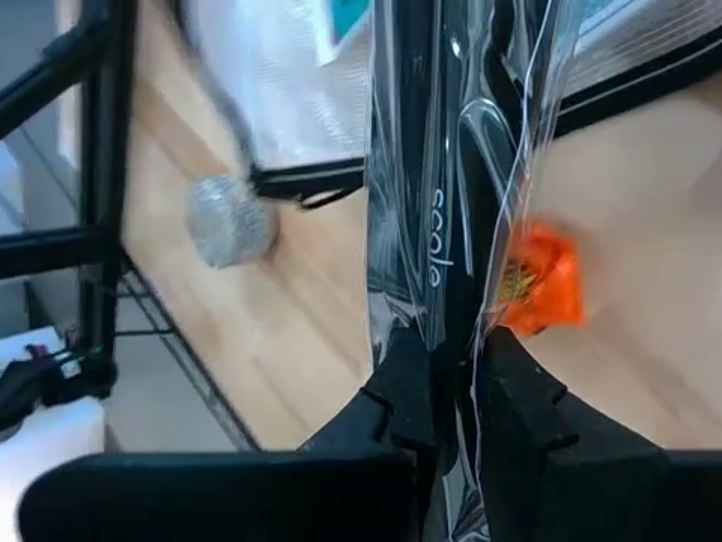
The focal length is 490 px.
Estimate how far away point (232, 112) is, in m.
0.341
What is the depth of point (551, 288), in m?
0.193
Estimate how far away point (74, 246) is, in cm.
50.9
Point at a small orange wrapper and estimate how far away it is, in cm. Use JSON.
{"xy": [540, 288], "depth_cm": 19.6}
